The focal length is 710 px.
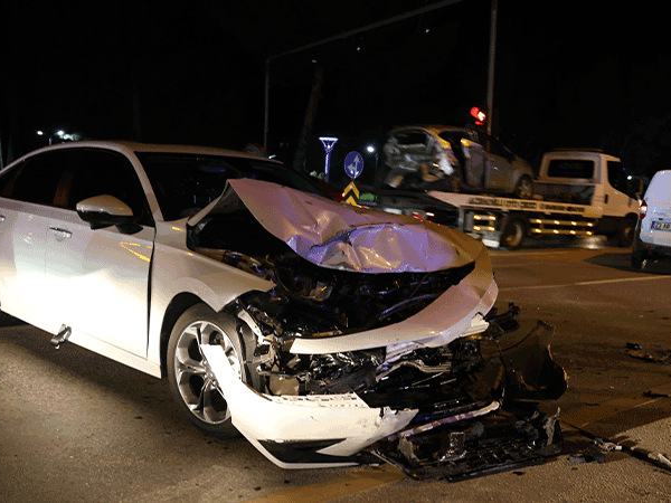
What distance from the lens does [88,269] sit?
492 cm

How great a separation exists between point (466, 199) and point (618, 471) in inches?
463

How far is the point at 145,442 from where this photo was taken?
4.08 metres

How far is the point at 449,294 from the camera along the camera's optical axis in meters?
3.97

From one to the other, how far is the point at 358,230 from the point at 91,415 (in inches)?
79.4

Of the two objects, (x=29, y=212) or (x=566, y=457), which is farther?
(x=29, y=212)

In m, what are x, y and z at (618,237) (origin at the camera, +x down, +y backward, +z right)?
(-0.38, -19.20, 7.72)

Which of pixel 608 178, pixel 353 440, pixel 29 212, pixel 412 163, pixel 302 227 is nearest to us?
pixel 353 440

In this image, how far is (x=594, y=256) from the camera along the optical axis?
16.2m

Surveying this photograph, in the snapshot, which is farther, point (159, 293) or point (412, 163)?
point (412, 163)

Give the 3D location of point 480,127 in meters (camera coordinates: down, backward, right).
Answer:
(-3.38, -19.39, 3.96)

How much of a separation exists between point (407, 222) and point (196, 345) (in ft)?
4.95

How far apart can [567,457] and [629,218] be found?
1671 centimetres

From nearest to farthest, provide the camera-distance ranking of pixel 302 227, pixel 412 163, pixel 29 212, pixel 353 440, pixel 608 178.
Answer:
pixel 353 440 < pixel 302 227 < pixel 29 212 < pixel 412 163 < pixel 608 178

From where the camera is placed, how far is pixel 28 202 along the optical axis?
5.86 m

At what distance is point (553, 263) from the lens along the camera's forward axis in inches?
559

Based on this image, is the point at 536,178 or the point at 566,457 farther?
the point at 536,178

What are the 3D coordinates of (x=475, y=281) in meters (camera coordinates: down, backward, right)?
(0.17, -4.16, 0.82)

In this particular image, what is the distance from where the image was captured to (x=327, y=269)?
4094 mm

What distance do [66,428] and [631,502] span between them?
10.3 ft

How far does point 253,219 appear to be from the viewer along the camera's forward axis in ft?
15.5

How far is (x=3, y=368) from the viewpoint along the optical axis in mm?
5357

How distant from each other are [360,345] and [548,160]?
16899mm
